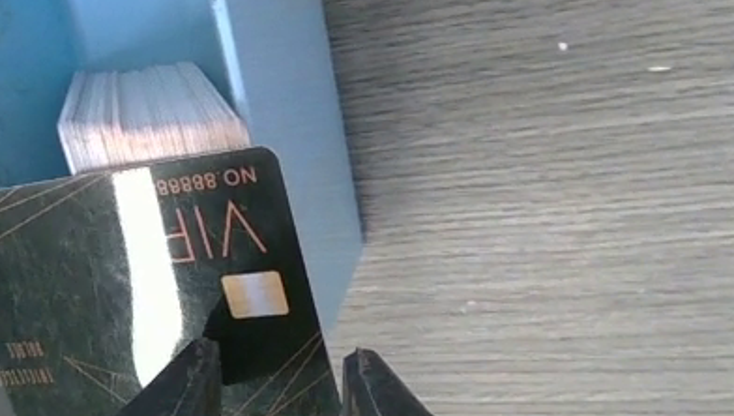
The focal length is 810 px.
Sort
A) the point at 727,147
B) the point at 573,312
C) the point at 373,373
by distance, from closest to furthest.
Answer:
the point at 373,373
the point at 727,147
the point at 573,312

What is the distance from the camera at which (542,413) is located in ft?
0.749

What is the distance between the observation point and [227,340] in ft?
0.456

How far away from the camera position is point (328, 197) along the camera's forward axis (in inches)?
7.38

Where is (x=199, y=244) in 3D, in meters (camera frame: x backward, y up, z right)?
(-0.134, -0.006, -0.028)

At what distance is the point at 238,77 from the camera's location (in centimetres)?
13.7

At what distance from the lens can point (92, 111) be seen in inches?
6.03

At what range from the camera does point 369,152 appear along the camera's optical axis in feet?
0.698

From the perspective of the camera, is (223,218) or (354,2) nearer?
(223,218)

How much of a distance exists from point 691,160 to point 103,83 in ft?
0.449

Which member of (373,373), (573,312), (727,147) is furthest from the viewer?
(573,312)

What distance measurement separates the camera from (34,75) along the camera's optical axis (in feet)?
0.641

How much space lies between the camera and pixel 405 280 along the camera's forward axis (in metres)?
0.224

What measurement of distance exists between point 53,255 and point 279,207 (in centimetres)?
4.3

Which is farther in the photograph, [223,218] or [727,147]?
[727,147]

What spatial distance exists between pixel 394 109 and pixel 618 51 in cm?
5.4

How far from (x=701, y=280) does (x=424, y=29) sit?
0.300 ft

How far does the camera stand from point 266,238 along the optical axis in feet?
0.432

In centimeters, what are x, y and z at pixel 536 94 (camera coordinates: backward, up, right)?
(-19.8, 2.6, 3.9)

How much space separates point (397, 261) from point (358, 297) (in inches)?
0.65

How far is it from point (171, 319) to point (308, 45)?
0.073 metres

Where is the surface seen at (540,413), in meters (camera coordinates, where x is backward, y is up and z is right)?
(-0.229, -0.058, 0.048)
